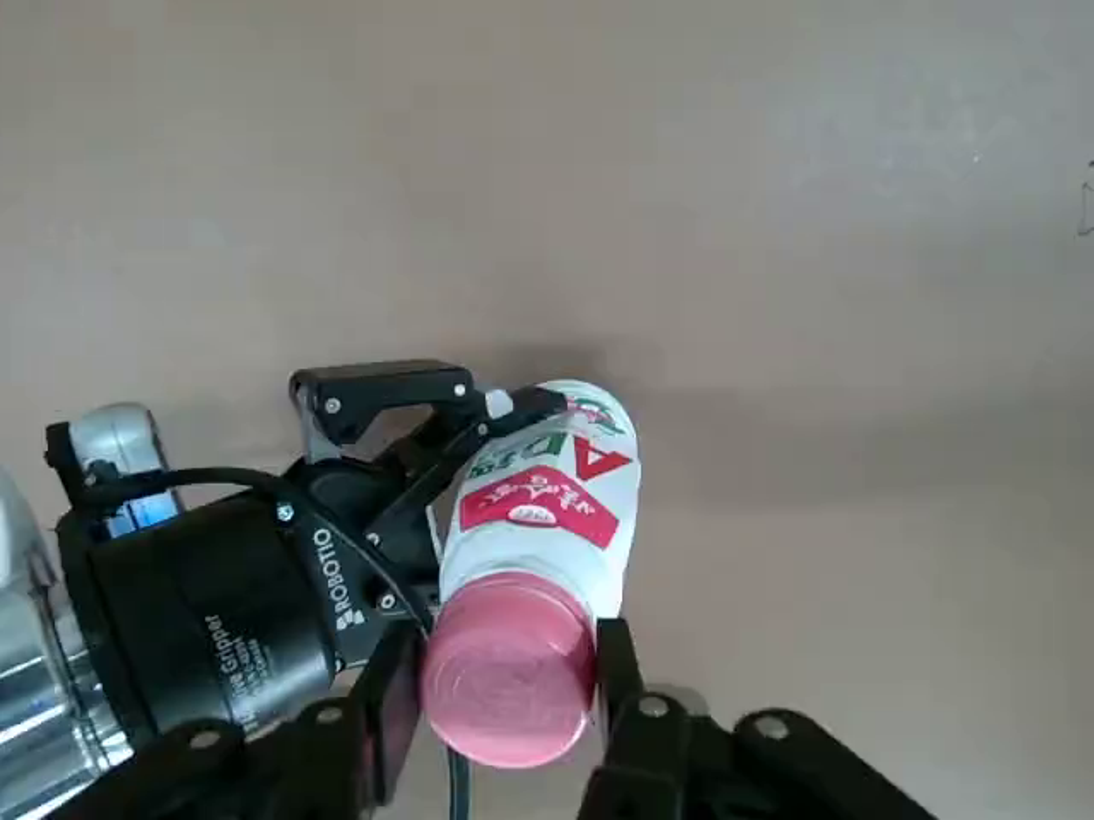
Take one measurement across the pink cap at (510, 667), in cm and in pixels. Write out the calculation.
Physical span ≈ 4.2 cm
Edge pixels: (492, 766), (527, 574)
Span in pixels = sqrt((527 - 492)^2 + (766 - 574)^2) = 195 px
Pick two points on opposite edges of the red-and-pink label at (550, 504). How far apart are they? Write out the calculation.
Physical span ≈ 4.3 cm
Edge pixels: (470, 492), (610, 513)
Span in pixels = sqrt((610 - 470)^2 + (513 - 492)^2) = 142 px
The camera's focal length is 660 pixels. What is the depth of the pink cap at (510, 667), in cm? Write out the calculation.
Distance from the camera = focal length * physical span / span in pixels = 660 * 4.2 / 195 = 14.2 cm
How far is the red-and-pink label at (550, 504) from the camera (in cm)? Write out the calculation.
Distance from the camera = focal length * physical span / span in pixels = 660 * 4.3 / 142 = 20.0 cm
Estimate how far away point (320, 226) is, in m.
0.32
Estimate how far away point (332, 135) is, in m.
0.31
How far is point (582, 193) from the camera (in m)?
0.31
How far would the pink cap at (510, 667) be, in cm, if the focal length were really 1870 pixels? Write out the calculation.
Distance from the camera = focal length * physical span / span in pixels = 1870 * 4.2 / 195 = 40.3 cm
